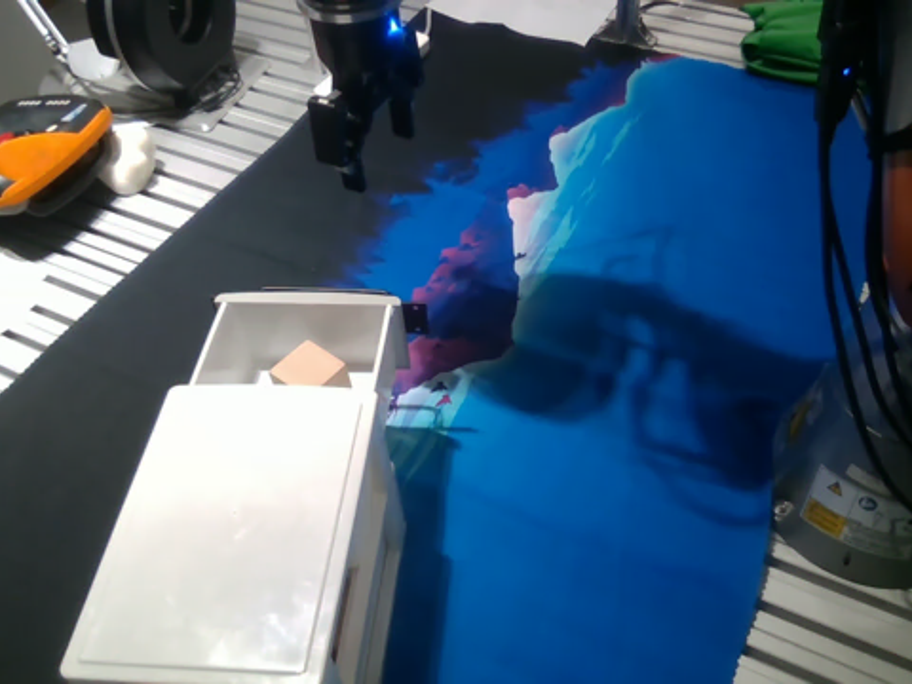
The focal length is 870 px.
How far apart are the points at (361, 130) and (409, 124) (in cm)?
9.6
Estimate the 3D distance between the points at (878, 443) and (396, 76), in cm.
50.4
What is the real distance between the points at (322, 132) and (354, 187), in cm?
6.9
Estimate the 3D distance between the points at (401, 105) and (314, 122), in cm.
12.3
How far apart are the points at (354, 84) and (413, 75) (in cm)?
10.3
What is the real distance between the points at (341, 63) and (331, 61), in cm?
1.0
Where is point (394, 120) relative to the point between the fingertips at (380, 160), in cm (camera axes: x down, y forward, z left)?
-4.2, 1.6, -1.1
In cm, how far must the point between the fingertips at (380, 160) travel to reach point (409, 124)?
4.6
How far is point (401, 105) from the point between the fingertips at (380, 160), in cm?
5.6
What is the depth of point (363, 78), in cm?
74.4
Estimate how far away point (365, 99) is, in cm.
75.3
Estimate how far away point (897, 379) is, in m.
0.660
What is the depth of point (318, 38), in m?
0.716
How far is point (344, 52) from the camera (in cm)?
70.9
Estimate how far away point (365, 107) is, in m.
0.753
